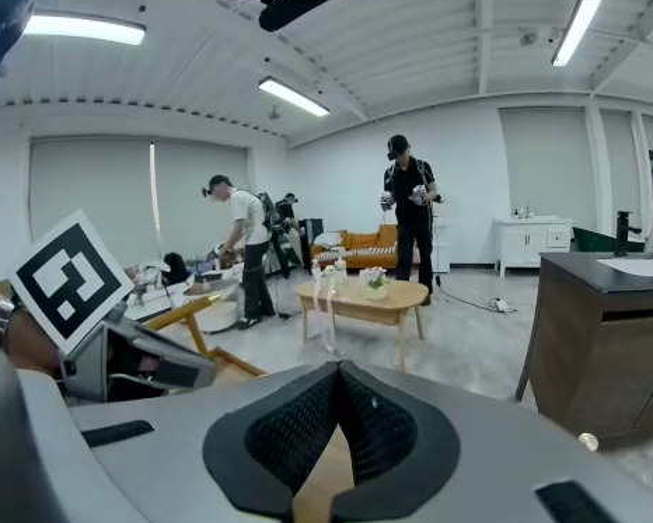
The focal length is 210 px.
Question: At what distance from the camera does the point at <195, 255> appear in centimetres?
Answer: 311

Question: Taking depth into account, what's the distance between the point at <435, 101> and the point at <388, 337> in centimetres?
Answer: 333

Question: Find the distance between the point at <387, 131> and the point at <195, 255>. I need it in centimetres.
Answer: 373

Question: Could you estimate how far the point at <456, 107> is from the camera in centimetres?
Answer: 247

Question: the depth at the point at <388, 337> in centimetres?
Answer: 156

